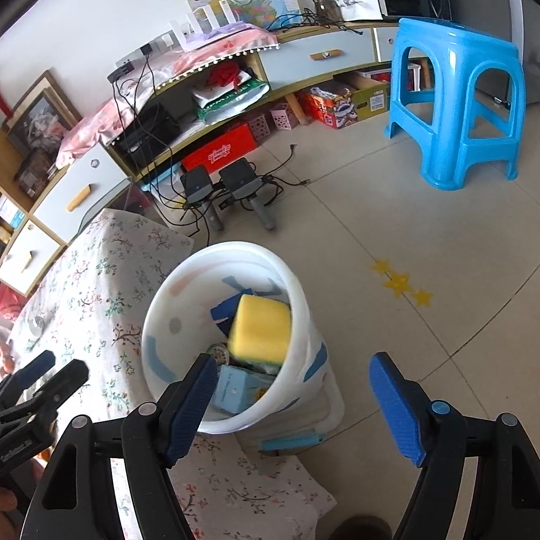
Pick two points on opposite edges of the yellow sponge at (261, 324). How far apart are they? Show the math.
Actual size: about 7.4 cm
Opposite edges: (254, 362), (267, 298)
Size in pixels = sqrt((267 - 254)^2 + (362 - 298)^2) = 65 px
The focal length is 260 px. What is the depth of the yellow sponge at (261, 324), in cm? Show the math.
Distance from the camera = focal length * actual size / size in pixels = 260 * 7.4 / 65 = 29.6 cm
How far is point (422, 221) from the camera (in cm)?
57.6
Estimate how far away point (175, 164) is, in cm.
78.2
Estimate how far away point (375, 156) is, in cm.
72.1
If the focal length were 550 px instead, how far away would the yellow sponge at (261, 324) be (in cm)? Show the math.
Distance from the camera = focal length * actual size / size in pixels = 550 * 7.4 / 65 = 62.6 cm
